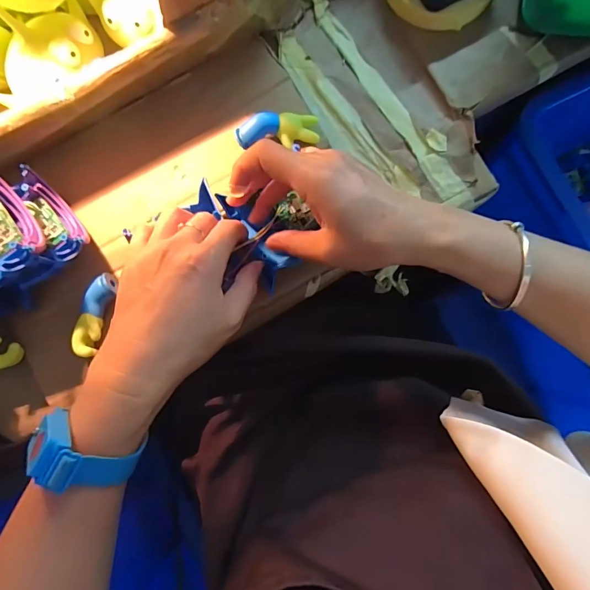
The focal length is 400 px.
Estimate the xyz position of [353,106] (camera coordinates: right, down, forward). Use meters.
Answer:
(0.054, -0.173, 0.363)

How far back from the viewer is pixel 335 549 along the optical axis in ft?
0.78

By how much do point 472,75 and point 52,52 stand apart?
1.184ft

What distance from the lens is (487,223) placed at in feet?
0.84

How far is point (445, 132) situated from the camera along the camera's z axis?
0.35m

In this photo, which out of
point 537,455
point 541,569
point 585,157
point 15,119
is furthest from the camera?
point 585,157

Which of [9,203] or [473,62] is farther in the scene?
[473,62]

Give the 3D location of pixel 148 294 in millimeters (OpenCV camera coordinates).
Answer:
(-90, -1, 243)

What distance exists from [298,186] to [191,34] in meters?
0.17

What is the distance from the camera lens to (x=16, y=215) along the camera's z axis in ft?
1.02

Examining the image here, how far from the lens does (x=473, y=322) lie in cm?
72.7

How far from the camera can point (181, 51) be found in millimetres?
324

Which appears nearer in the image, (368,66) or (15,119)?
(15,119)

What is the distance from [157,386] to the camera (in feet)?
0.77

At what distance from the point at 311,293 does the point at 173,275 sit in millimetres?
138

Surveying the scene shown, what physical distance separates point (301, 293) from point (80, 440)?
195 millimetres

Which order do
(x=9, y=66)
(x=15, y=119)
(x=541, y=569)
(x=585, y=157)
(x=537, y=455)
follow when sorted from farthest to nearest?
(x=585, y=157) > (x=9, y=66) > (x=15, y=119) > (x=537, y=455) > (x=541, y=569)

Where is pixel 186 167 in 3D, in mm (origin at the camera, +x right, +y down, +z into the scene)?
(-100, -117, 363)

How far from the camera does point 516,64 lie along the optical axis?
355 millimetres

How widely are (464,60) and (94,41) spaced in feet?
1.08

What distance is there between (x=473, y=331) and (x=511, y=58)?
0.48 meters

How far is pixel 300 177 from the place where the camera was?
0.24m

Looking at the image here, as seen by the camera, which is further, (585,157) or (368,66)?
(585,157)
